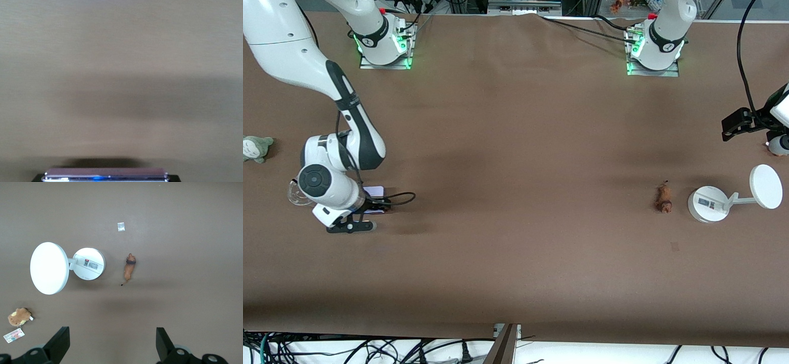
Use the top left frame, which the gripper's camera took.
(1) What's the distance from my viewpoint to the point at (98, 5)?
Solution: 5.9 in
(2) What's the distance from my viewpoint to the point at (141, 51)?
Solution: 6.1 in
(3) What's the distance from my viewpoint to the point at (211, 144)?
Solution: 6.7 in
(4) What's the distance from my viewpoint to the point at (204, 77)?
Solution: 6.3 in
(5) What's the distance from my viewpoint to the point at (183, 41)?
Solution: 6.1 in
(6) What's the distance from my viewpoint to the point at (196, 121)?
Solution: 6.5 in
